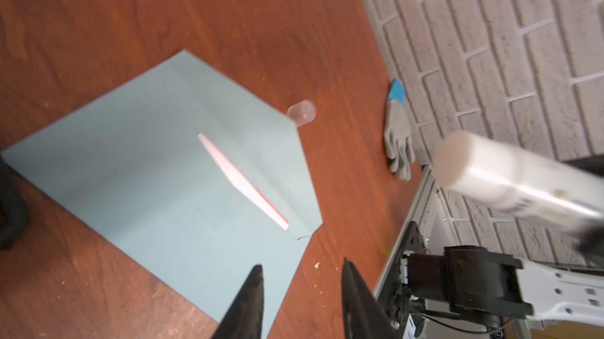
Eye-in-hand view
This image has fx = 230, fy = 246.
quick check: the big light blue paper envelope at column 140, row 176 left or right of the tool tip Answer: left
How far ahead along the tool axis is the big light blue paper envelope at column 140, row 176 from the TCP? Answer: approx. 3.1 inches
